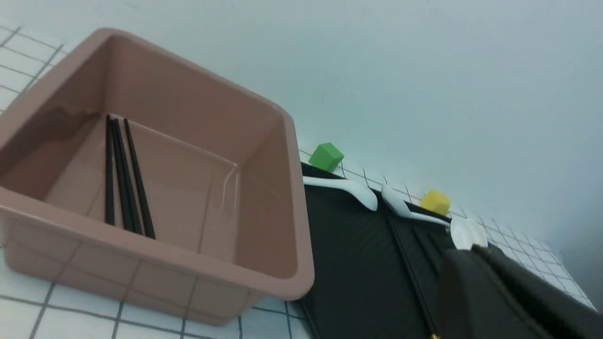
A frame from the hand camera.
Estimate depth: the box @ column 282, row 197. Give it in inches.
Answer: 15.6 in
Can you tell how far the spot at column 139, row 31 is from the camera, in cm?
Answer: 56.0 cm
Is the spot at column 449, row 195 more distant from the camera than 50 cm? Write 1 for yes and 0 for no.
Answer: 1
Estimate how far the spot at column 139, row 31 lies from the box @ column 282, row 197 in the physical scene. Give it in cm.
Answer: 33.0 cm
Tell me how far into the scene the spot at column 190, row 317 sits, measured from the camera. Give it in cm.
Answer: 32.6 cm
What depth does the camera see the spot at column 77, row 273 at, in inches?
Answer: 11.2 in
